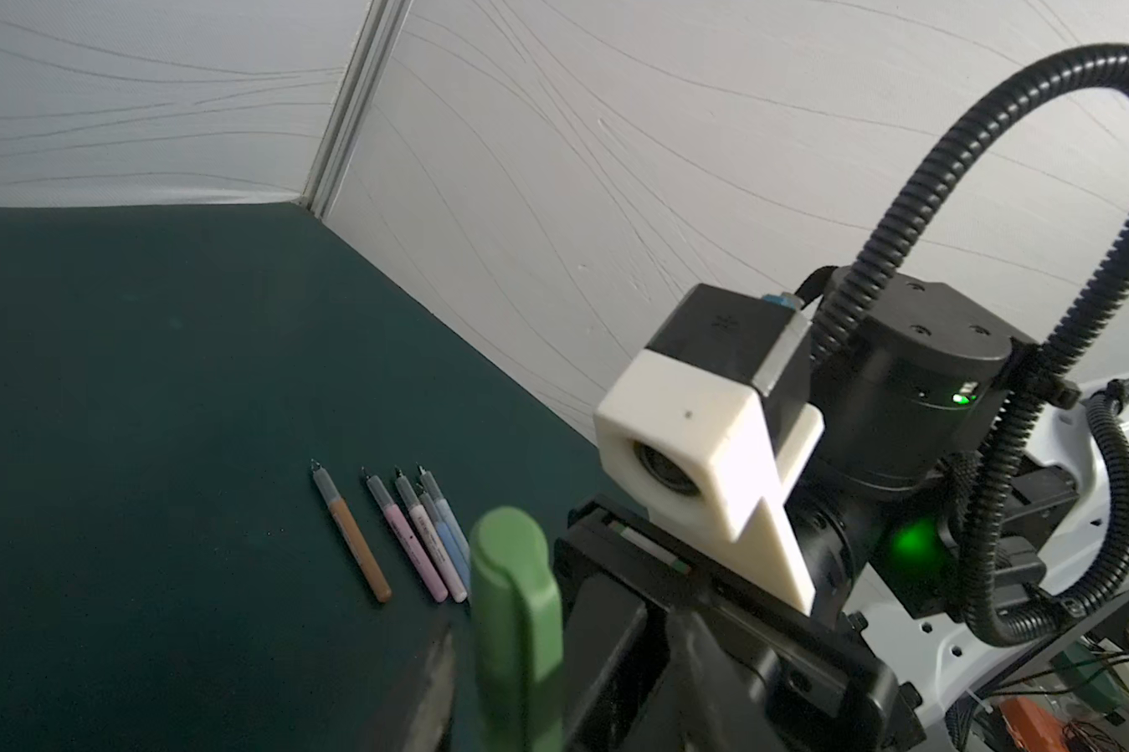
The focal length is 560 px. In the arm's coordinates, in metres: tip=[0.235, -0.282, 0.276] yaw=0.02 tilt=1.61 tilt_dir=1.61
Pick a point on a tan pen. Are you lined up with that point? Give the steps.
Tan pen: pixel (321, 477)
Where the gripper would land if lowered straight down: below the picture
Gap right in the picture ≈ -0.061 m
Gap up in the picture ≈ 0.292 m
Picture right, in the arm's axes = (cos(yaw), sin(yaw)) = (cos(0.02), sin(0.02)) = (1.000, 0.020)
Picture up, in the arm's axes = (-sin(yaw), cos(yaw)) = (-0.020, 1.000)
Move = gap right · picture right + gap up · picture up = -0.061 · (1.000, 0.020) + 0.292 · (-0.020, 1.000) = (-0.067, 0.291) m
Goal = tip + move = (0.235, -0.282) + (-0.067, 0.291) = (0.168, 0.009) m
Length of the move = √((-0.067)² + 0.291²) = 0.299 m
Lined up (within 0.02 m)? 0.299 ≥ 0.02, so no
